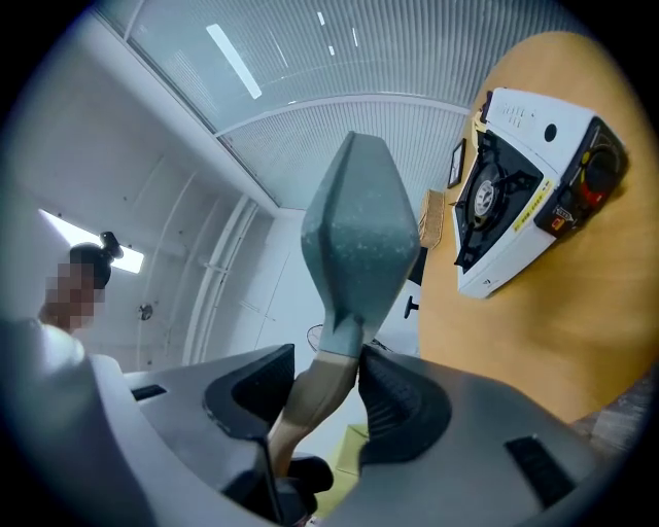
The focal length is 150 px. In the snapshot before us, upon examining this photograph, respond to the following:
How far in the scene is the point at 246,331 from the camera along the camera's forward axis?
1.896m

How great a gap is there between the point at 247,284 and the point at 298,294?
83.6 centimetres

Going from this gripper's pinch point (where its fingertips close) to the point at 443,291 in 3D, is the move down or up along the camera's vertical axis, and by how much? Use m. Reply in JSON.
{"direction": "down", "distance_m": 0.035}

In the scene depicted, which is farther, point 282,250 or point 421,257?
point 282,250

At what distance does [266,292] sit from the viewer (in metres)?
1.949

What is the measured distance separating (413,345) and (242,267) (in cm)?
243.5

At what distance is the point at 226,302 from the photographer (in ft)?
6.830

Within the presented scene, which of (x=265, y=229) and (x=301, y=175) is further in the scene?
(x=265, y=229)

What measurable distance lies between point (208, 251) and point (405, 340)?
112.03 inches

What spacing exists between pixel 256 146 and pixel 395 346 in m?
2.201

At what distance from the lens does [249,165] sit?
1.237 m

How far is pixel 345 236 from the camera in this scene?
5.6cm

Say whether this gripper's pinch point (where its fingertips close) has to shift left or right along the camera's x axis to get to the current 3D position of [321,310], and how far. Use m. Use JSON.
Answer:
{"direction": "left", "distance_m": 0.095}

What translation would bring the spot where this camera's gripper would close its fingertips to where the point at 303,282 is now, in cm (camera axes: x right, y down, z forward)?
(-32.4, 13.6, 173.0)

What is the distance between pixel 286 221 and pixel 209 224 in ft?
3.847

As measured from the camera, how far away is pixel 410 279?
4.701ft

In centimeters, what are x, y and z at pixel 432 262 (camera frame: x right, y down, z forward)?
(49.6, -1.9, 67.7)

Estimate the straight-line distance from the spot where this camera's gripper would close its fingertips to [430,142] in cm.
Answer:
96.2

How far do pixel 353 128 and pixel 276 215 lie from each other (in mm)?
1735

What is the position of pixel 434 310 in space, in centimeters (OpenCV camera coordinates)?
(38.6, 16.3, 50.9)

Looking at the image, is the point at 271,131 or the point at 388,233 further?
the point at 271,131

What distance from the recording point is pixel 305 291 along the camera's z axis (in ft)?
5.920

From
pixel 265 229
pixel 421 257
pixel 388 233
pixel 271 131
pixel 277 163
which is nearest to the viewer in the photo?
pixel 388 233

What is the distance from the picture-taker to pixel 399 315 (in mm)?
1477

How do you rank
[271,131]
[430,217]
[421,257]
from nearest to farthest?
[430,217] → [271,131] → [421,257]

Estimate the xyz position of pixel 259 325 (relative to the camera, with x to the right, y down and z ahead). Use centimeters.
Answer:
(-93.1, 77.5, 186.9)

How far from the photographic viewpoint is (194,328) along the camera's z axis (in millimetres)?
1422
